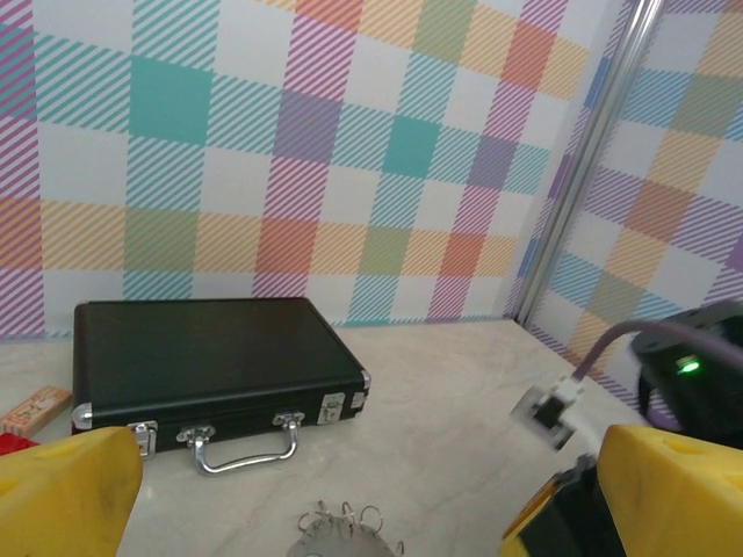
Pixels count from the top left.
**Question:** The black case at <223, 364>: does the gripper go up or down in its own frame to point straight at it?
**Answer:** Down.

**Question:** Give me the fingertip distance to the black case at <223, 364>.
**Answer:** 16.5 in.

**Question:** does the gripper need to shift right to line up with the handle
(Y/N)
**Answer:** N.

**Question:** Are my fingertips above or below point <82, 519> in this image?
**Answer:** Above.

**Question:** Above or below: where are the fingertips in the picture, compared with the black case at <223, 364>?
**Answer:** Below.

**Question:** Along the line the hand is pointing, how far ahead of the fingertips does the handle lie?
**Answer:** 10.0 in.

